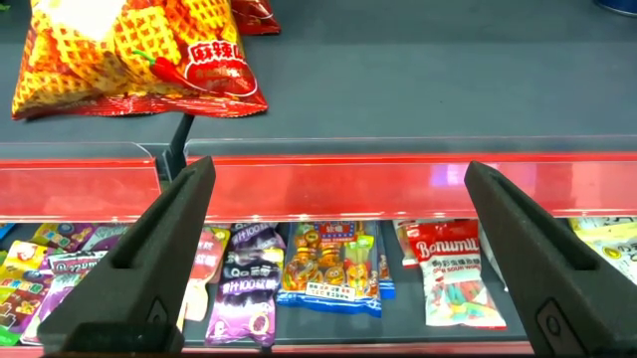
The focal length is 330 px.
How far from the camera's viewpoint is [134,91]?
0.200m

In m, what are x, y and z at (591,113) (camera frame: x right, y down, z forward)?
(0.175, -0.045, 0.206)

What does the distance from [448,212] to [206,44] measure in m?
0.177

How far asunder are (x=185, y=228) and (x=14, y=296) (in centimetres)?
61.3

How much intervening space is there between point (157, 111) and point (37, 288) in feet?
1.645

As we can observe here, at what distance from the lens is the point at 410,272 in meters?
0.535

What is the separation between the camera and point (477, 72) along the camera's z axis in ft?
0.781

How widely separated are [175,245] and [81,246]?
59.1cm

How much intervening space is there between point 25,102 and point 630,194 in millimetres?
371

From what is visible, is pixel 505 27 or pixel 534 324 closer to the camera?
pixel 534 324

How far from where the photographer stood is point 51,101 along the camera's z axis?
0.642 ft

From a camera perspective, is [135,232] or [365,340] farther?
[365,340]

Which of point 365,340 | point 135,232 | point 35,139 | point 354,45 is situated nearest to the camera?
point 135,232

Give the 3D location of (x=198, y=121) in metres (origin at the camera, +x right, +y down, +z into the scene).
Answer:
(-0.074, -0.038, 0.201)

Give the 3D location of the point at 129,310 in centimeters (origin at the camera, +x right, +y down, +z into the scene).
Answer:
(-3.7, 2.5, 6.4)

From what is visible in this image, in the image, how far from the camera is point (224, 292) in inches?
20.42

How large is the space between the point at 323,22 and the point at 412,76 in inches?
4.30

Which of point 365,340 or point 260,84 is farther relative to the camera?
point 365,340

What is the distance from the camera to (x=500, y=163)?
0.188 meters

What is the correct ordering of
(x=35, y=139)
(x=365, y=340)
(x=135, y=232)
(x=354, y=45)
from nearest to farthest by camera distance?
(x=135, y=232) < (x=35, y=139) < (x=354, y=45) < (x=365, y=340)

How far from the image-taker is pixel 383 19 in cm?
29.6

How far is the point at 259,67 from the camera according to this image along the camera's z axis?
0.245 metres

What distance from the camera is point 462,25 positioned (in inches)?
11.35
